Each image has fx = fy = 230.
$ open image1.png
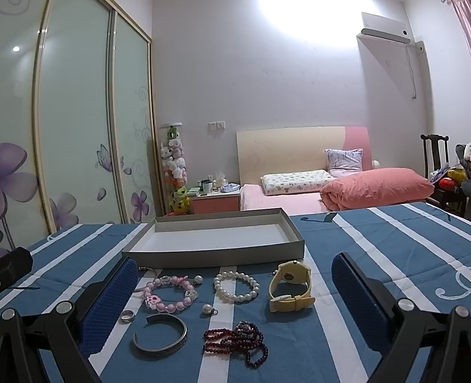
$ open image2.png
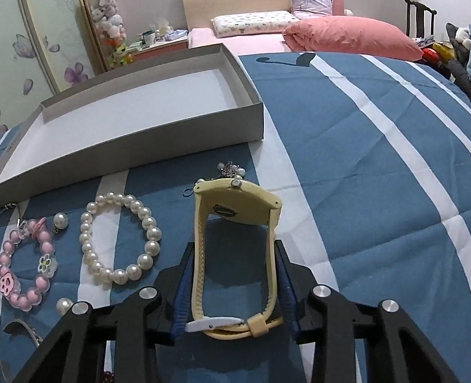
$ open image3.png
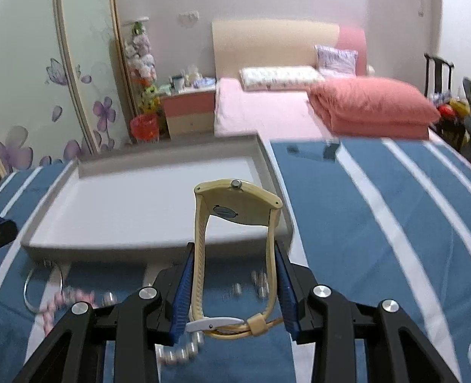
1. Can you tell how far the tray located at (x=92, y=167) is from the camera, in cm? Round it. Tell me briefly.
About 36 cm.
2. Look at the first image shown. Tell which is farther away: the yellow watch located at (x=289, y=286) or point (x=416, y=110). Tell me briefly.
Point (x=416, y=110) is further away.
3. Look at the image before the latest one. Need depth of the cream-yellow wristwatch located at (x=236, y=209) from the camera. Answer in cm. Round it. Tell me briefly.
It's roughly 12 cm from the lens.
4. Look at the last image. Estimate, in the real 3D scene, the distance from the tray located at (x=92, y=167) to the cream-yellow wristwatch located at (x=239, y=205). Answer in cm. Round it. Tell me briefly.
Close to 35 cm.
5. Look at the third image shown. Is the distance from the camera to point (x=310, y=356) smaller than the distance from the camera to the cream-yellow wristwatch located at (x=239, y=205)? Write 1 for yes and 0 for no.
0
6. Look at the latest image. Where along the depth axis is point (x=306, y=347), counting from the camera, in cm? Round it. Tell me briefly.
It's 15 cm away.
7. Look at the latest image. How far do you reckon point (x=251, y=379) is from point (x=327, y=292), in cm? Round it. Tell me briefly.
The distance is about 12 cm.
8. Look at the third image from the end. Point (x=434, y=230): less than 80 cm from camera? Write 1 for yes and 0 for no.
1
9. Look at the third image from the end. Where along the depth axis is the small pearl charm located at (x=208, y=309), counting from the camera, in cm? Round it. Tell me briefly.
Its depth is about 27 cm.
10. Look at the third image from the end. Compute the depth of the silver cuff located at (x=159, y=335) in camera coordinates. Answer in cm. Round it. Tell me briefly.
About 23 cm.
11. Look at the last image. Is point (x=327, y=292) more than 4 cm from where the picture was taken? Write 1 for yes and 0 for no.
1
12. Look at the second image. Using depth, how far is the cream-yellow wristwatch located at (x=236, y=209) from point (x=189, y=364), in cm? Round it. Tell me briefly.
Around 9 cm, point to point.
